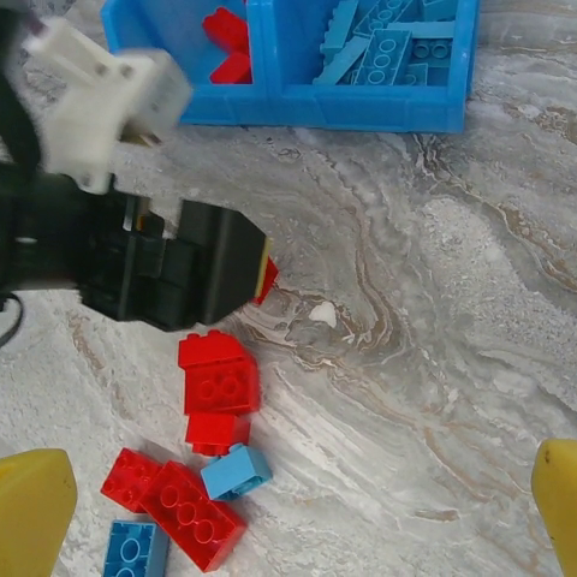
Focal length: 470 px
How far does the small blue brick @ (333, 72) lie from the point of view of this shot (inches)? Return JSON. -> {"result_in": 15.8}
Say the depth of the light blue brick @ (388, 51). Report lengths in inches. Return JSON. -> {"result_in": 15.1}
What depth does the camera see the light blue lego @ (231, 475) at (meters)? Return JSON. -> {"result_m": 0.281}
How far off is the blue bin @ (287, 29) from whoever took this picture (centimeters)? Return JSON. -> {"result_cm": 36.8}
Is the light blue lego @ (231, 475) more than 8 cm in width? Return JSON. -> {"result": false}
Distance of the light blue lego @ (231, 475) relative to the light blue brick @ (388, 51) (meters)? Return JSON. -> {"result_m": 0.344}
